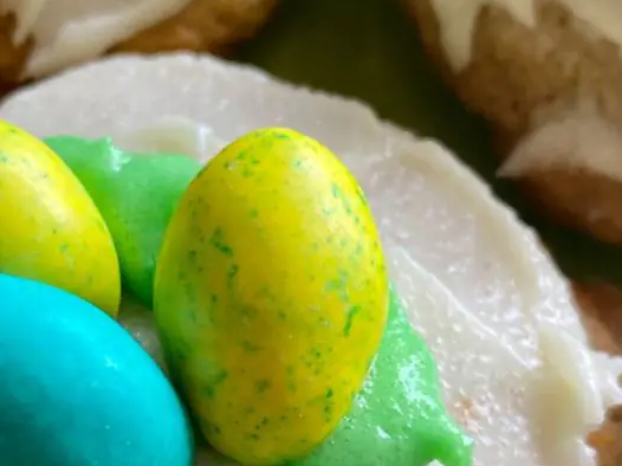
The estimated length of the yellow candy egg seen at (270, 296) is 21 millimeters.
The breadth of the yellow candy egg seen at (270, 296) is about 15 millimeters.
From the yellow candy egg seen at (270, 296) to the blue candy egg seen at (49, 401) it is 15 millimeters.
